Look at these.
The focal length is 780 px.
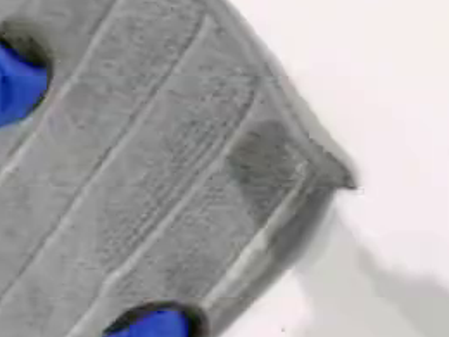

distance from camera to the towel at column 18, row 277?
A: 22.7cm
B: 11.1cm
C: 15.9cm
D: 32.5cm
A
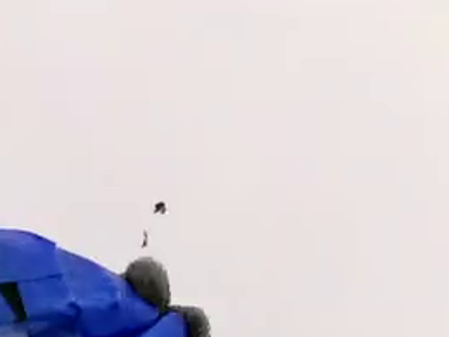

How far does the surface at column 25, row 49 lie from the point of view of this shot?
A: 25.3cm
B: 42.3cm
A
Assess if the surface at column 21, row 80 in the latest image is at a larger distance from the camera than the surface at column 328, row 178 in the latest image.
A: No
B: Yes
B
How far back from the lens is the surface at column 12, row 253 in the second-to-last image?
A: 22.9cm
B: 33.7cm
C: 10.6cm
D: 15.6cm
A
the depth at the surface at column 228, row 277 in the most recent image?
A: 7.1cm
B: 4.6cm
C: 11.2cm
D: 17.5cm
D
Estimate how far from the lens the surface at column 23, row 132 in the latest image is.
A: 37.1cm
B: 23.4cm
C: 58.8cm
B
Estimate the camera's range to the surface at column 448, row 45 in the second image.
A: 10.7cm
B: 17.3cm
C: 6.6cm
B
